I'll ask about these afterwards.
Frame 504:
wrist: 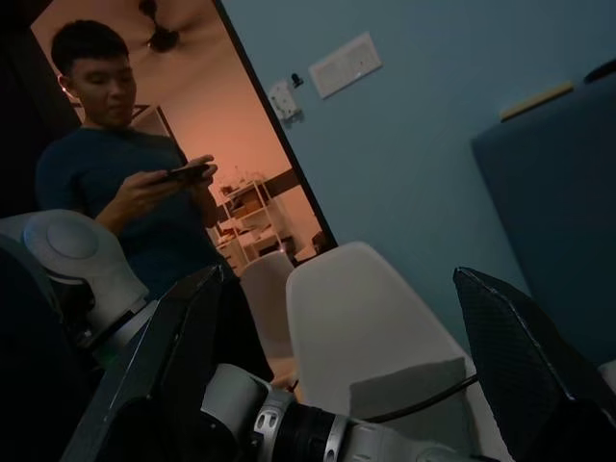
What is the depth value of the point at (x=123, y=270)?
~30.3cm
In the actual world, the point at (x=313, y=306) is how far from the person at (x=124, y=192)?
~48.5cm
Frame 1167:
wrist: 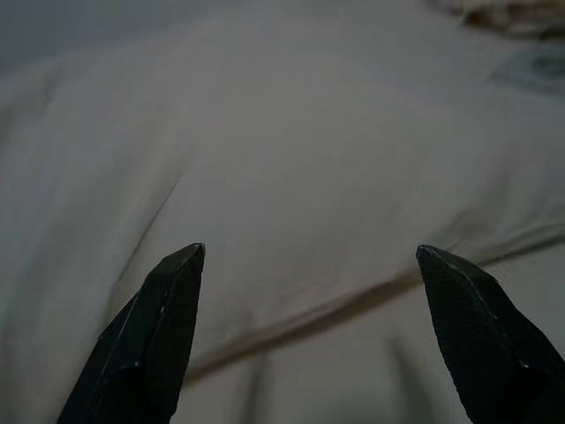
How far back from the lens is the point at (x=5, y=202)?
~20.9cm
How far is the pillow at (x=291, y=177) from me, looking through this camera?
~22.0cm
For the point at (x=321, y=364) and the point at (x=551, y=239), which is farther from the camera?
The point at (x=551, y=239)
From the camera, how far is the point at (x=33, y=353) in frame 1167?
~15.3cm
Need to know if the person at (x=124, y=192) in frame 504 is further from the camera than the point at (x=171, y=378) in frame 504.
Yes
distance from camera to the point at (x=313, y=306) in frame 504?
~86.5cm
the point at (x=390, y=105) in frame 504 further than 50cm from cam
Yes
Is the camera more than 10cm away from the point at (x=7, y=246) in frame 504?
Yes
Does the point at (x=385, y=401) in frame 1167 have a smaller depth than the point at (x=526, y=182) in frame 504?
Yes
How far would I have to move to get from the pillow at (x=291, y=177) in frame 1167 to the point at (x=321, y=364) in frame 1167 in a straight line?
~11.3cm
